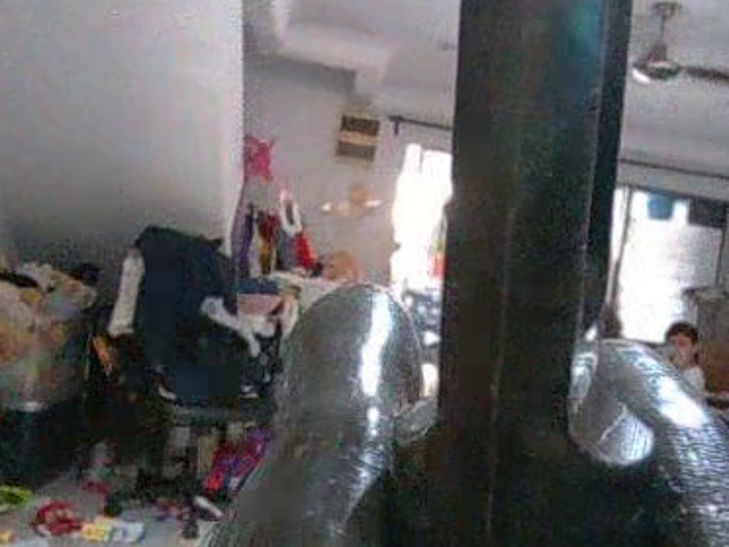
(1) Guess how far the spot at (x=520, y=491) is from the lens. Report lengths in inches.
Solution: 2.3
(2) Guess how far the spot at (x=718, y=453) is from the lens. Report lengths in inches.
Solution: 2.5
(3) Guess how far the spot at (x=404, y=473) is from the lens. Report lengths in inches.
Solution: 2.4
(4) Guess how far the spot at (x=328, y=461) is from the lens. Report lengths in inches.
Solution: 2.5
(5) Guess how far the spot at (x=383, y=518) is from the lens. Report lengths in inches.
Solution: 2.4
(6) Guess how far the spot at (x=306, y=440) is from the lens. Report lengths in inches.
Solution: 2.7
